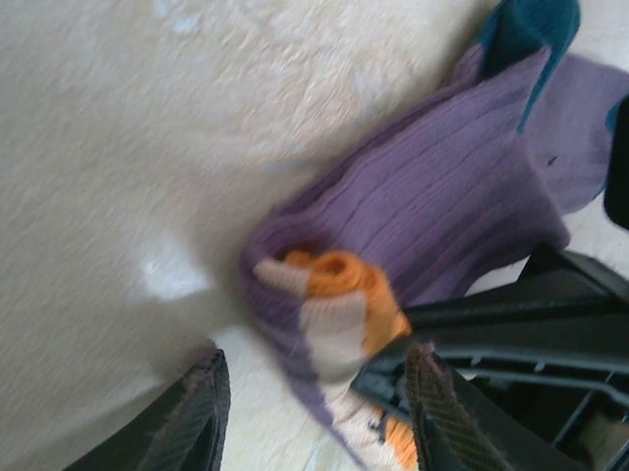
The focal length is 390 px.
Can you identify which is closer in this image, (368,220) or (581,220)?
(368,220)

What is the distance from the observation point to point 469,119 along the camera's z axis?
4.61 inches

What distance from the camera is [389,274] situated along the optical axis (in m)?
0.122

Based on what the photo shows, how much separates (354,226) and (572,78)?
0.158 metres

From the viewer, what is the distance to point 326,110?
0.321 feet

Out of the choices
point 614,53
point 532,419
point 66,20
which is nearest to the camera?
point 66,20

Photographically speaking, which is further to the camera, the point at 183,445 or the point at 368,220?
the point at 368,220

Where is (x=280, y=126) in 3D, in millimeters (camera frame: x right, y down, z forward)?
(-8, -25, 90)

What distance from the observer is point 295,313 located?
0.081 metres

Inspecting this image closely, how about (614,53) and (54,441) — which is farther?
(614,53)

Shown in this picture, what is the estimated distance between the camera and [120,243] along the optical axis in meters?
0.074

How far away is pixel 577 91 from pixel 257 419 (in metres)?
0.208

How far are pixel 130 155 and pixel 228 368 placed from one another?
5.8 cm

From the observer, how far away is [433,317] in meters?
0.113

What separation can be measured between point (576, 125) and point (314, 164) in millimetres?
170

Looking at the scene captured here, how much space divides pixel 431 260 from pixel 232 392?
76mm

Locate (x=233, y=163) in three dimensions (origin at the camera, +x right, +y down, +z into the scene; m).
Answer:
(-0.018, -0.016, 0.085)

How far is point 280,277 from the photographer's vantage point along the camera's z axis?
81mm

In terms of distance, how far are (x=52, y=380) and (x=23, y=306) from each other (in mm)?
16

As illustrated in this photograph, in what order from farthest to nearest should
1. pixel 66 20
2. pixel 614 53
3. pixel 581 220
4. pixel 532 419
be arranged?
pixel 581 220 > pixel 614 53 > pixel 532 419 > pixel 66 20

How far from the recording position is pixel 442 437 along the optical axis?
0.074 meters

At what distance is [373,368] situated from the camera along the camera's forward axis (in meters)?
0.104

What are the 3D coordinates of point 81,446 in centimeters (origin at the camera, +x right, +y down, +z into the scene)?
(-4.8, 4.4, 7.9)
